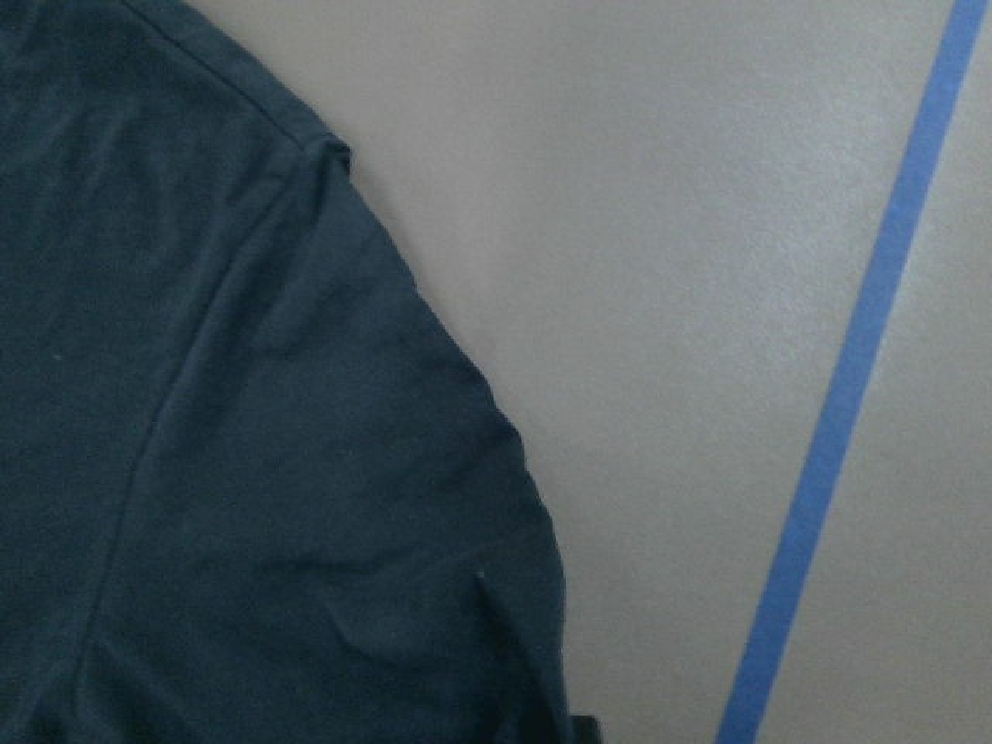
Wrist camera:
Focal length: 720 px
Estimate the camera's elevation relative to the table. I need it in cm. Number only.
22.0
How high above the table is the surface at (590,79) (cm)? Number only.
0.0
